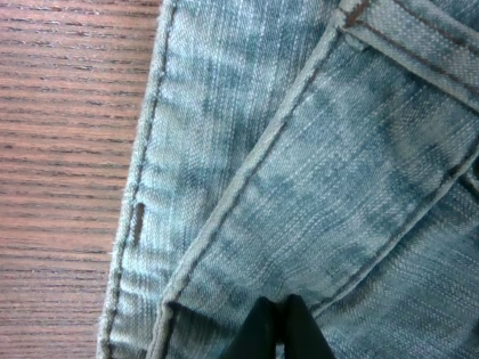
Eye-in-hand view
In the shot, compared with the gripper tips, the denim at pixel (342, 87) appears higher.
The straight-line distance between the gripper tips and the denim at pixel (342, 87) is 6 cm.
